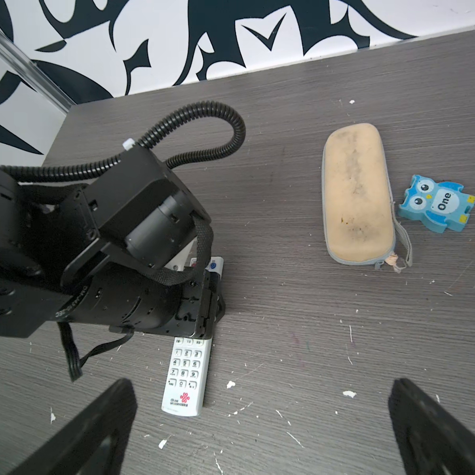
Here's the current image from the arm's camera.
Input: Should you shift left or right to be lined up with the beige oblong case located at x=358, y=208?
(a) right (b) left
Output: (a) right
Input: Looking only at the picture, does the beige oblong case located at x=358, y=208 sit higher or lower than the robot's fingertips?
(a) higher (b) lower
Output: (a) higher
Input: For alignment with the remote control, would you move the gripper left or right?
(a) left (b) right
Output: (a) left
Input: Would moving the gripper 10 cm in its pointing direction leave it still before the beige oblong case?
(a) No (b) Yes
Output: (b) Yes
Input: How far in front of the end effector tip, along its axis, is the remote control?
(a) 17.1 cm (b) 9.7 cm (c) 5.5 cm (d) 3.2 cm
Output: (a) 17.1 cm
